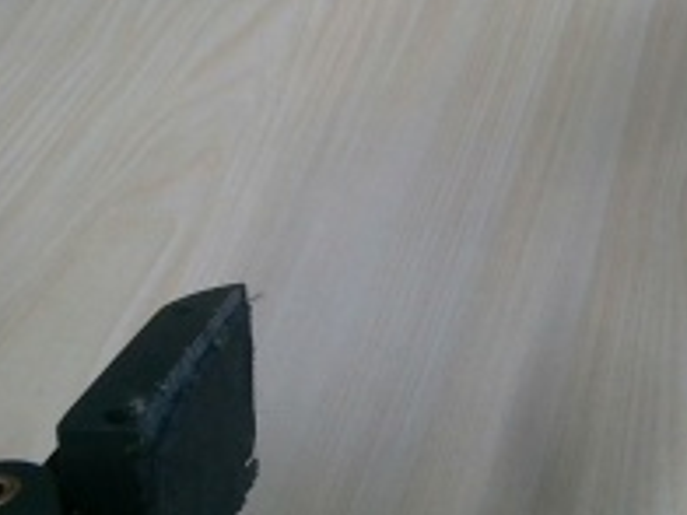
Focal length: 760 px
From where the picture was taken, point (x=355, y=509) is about 7.0 inches away.
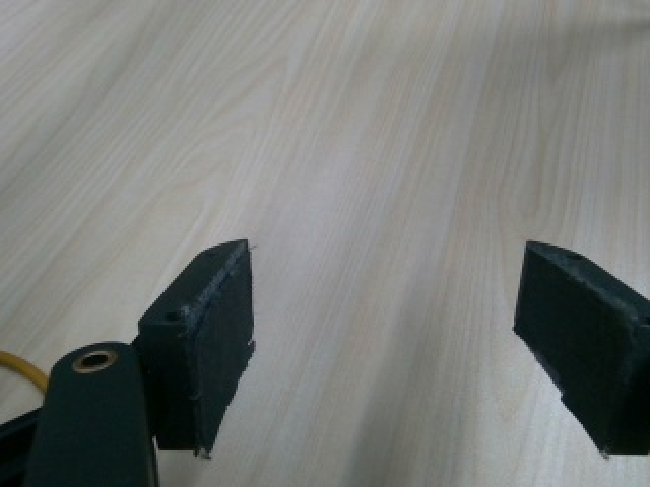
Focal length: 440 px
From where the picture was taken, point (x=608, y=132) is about 9.0 inches away.
